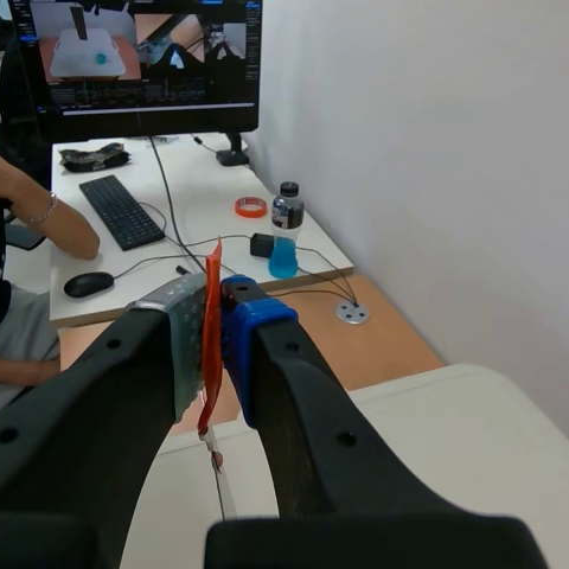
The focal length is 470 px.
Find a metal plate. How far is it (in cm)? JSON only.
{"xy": [353, 314], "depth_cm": 100.6}
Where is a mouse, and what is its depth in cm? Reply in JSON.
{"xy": [84, 285], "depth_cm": 99.6}
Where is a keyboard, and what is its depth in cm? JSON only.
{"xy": [127, 219], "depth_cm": 124.1}
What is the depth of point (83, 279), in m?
1.006
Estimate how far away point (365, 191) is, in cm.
106.0
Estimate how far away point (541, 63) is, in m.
0.610
